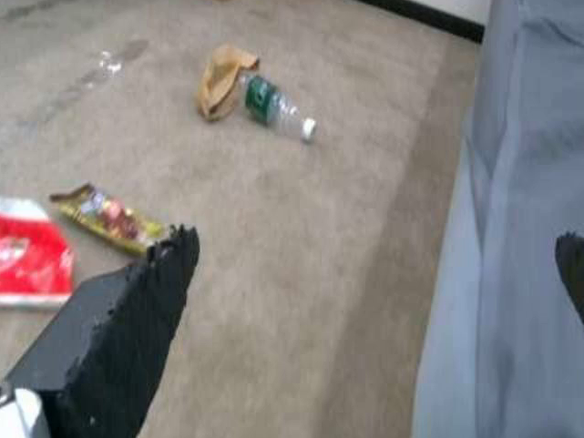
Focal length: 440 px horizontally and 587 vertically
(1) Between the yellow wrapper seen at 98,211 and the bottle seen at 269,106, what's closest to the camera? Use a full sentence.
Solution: Of the two, the yellow wrapper seen at 98,211 and the bottle seen at 269,106, the one nearest the camera is the yellow wrapper.
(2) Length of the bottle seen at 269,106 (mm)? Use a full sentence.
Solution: The maximum extent of the bottle seen at 269,106 is roughly 177 mm.
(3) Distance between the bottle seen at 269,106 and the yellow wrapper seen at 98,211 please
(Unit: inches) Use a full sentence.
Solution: The distance of the bottle seen at 269,106 from the yellow wrapper seen at 98,211 is about 14.5 in.
